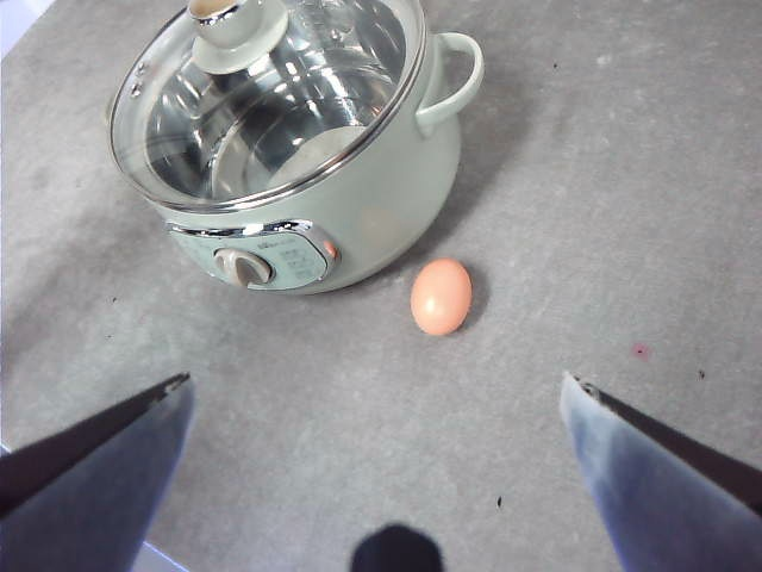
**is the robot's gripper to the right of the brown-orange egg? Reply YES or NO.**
NO

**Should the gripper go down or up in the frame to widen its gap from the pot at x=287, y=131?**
down

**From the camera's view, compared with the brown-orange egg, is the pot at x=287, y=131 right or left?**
left

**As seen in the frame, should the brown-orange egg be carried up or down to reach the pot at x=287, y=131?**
up

